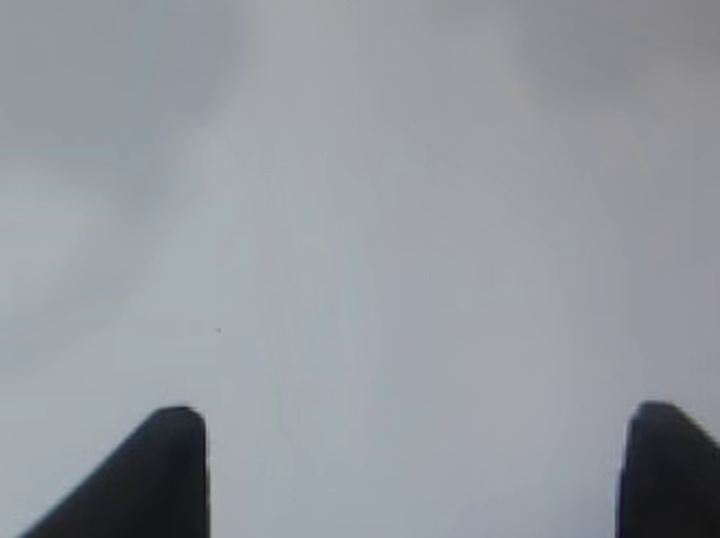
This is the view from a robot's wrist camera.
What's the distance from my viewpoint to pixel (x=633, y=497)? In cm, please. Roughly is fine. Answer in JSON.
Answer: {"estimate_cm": 11}
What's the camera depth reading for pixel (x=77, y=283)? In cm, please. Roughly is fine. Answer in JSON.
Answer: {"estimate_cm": 26}
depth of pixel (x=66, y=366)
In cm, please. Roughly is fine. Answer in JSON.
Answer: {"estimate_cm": 26}
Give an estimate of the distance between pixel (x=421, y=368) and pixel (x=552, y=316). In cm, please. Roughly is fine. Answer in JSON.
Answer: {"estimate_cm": 4}
